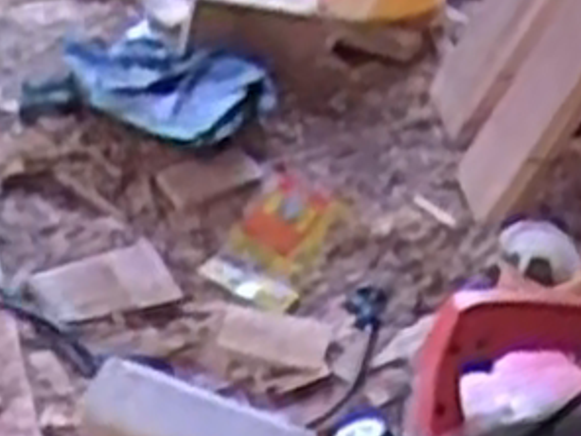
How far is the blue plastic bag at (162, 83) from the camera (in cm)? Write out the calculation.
Opposite edges: (25, 83), (246, 123)
Actual size ≈ 22.1 cm
Apparent size = √((246 − 25)² + (123 − 83)²) = 225 px
Focal length ≈ 1490 px
Distance from the camera = focal length × actual size / apparent size = 1490 × 22.1 / 225 = 146.4 cm
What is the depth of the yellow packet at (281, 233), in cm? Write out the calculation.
Opposite edges: (312, 182), (238, 300)
Actual size ≈ 12.1 cm
Apparent size = √((312 − 238)² + (300 − 182)²) = 139 px
Distance from the camera = focal length × actual size / apparent size = 1490 × 12.1 / 139 = 129.7 cm
